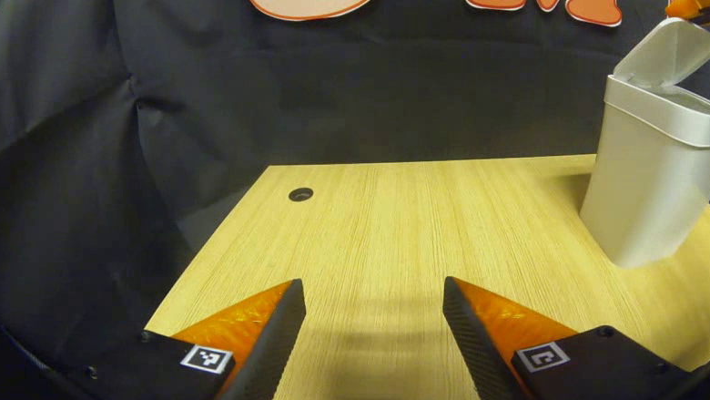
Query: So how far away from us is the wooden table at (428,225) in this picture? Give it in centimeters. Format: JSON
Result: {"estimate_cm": 41.9}
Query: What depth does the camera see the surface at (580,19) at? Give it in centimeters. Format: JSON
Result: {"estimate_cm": 30.6}
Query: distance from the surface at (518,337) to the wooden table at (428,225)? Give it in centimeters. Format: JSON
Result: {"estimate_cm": 33.5}
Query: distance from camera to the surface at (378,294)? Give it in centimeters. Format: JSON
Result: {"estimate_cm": 32.4}
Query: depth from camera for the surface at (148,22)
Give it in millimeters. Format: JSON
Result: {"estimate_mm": 359}
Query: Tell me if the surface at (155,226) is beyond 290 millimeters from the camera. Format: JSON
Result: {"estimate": true}
